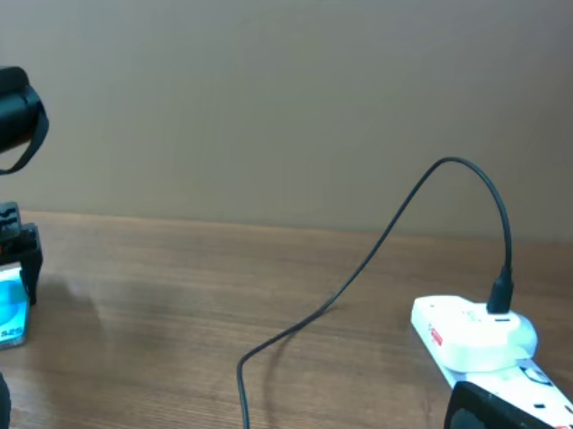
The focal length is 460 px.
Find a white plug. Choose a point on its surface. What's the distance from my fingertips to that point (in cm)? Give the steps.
Where the fingertips would meet: pixel (227, 402), depth ≈ 9.5 cm
White plug: pixel (477, 341), depth ≈ 31.6 cm
Forward = object depth - fingertip depth = 31.6 - 9.5 = 22.1 cm
Right of the fingertips ≈ 17.4 cm
Down from the fingertips ≈ 3.9 cm
Straight-line distance = √(forward² + right² + down²) = √(22.1² + 17.4² + 3.9²) = 28.4 cm
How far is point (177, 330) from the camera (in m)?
0.423
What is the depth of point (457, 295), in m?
0.463
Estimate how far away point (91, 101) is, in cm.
61.8
